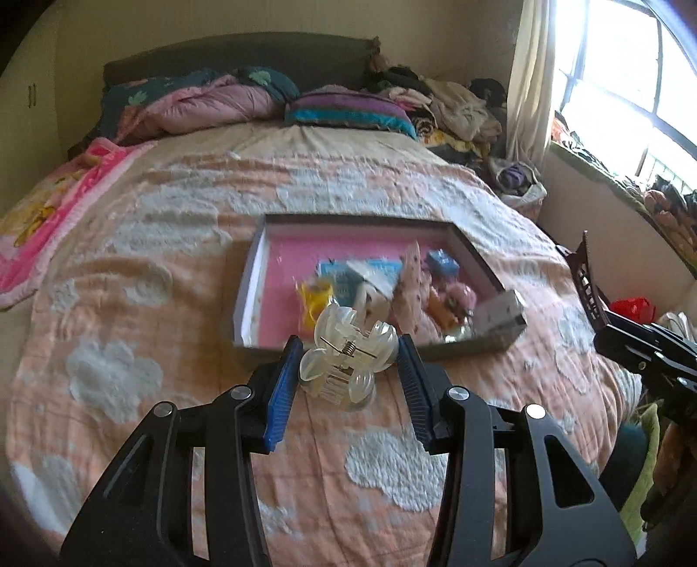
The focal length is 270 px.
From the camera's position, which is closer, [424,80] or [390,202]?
[390,202]

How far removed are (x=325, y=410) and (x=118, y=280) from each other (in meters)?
0.31

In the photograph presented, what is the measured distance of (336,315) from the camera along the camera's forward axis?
11.6 centimetres

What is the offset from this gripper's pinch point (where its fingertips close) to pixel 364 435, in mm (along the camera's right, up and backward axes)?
(14, -94, -62)

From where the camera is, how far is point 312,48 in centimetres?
138.7

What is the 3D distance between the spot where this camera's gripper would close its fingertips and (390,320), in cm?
11.9

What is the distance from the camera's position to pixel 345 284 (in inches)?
12.56

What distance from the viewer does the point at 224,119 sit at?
96.7cm

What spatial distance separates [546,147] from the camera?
128.2 centimetres

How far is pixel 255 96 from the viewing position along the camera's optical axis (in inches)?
38.11

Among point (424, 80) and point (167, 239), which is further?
point (424, 80)

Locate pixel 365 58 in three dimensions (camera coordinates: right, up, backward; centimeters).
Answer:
(13.5, 163.2, -150.1)

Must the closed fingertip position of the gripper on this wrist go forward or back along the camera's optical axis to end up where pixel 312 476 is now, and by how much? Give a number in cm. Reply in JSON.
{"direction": "forward", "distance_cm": 3.2}

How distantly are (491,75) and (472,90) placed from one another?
0.938ft

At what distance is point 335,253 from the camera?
0.37 m

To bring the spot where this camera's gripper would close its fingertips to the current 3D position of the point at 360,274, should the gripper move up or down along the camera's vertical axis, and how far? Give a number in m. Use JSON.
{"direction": "up", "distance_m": 0.039}

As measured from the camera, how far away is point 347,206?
47.6 cm

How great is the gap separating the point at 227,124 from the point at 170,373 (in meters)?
1.19

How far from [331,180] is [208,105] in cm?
85.9

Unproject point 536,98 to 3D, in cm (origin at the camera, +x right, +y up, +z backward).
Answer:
(125.7, 119.4, -115.0)

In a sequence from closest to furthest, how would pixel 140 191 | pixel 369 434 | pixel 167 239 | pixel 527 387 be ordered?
pixel 369 434 < pixel 527 387 < pixel 167 239 < pixel 140 191

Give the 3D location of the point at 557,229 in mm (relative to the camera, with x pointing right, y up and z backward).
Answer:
(1422, 327, -1389)

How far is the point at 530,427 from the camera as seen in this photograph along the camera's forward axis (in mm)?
55

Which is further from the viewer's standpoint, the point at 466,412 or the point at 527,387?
the point at 527,387

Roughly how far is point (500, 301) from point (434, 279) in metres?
0.09

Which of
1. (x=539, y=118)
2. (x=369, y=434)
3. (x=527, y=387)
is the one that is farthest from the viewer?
(x=539, y=118)

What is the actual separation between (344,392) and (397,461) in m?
0.14
